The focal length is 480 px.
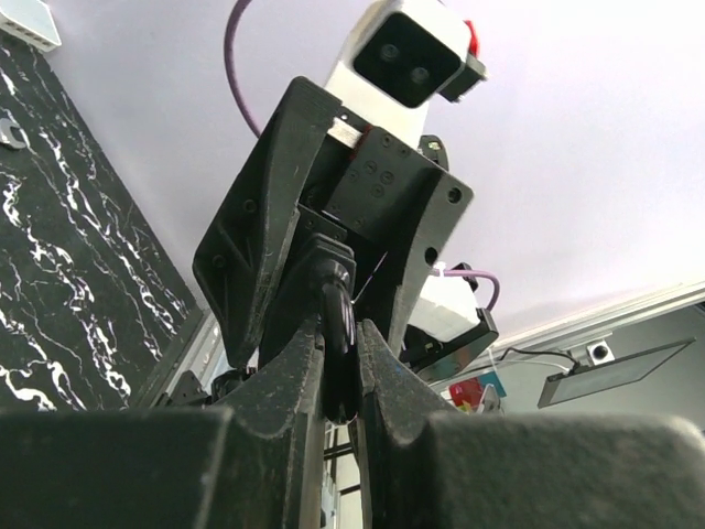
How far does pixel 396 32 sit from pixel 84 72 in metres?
0.707

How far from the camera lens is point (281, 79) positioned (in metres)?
0.742

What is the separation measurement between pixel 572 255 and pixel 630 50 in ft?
1.093

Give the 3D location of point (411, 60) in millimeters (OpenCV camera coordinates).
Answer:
(27, -95, 221)

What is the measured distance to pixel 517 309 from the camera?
35.07 inches

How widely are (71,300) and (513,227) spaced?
0.676 m

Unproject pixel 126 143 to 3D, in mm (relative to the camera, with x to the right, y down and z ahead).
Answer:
(-370, -197, 772)

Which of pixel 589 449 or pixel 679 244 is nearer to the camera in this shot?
pixel 589 449

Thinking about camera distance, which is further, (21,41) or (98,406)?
(21,41)

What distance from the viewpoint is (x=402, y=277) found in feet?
0.695

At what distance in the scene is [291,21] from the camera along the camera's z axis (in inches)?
28.00

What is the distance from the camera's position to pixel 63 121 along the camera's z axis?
0.673 metres

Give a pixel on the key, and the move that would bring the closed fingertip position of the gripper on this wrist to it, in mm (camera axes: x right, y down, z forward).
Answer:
(338,319), offset (0, -4, -15)

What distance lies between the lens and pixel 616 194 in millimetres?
800

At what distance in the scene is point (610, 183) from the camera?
31.15 inches

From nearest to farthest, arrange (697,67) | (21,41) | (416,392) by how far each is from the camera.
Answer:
(416,392), (21,41), (697,67)

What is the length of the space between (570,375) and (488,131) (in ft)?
1.323

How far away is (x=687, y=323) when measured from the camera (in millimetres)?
3510
